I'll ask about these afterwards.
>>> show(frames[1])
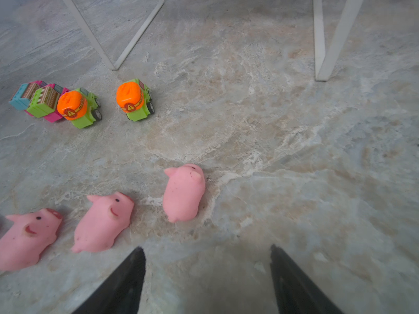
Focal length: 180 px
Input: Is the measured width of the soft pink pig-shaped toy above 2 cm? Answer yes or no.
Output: yes
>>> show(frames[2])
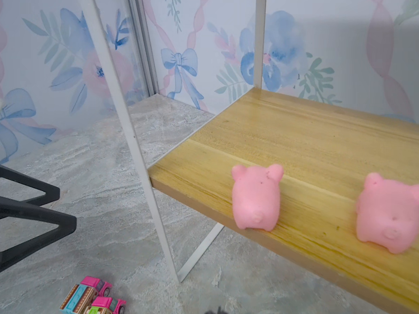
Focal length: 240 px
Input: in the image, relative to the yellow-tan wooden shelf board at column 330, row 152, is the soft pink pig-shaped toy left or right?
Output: left
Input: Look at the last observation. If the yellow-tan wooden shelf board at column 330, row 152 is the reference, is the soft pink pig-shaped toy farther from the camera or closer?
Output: closer
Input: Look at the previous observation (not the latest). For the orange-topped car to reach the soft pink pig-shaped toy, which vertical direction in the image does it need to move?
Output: down
